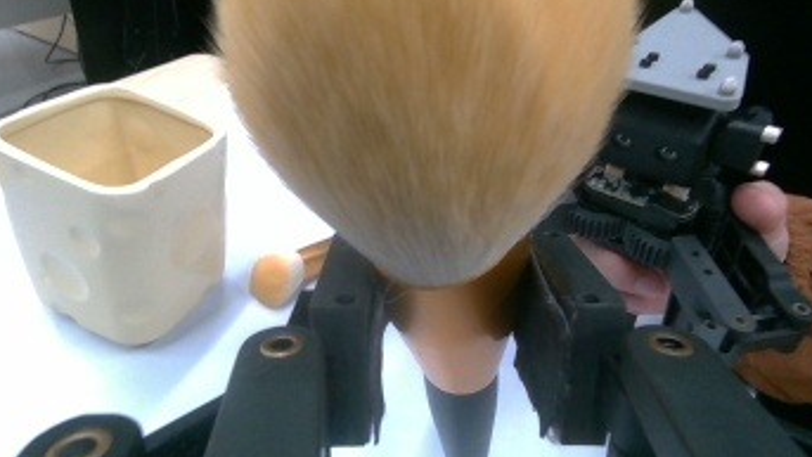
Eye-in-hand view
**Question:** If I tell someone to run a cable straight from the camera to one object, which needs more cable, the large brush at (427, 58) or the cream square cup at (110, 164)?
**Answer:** the cream square cup

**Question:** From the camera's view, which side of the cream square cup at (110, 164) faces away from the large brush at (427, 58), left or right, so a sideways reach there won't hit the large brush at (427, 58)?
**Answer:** left

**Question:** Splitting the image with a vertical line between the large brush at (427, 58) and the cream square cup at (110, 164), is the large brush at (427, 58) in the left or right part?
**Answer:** right

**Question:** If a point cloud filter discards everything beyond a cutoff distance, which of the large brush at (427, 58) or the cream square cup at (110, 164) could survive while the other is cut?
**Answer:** the large brush

